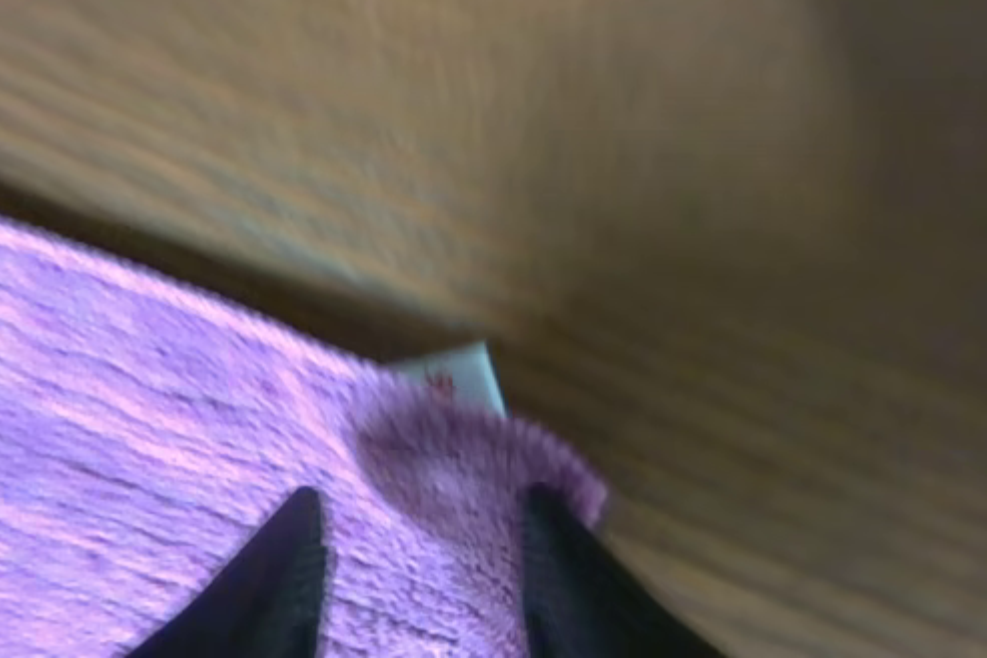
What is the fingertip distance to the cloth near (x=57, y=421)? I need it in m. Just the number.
0.075
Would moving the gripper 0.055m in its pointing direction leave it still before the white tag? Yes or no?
No
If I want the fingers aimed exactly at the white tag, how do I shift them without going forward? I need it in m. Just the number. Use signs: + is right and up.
[+0.007, +0.010]
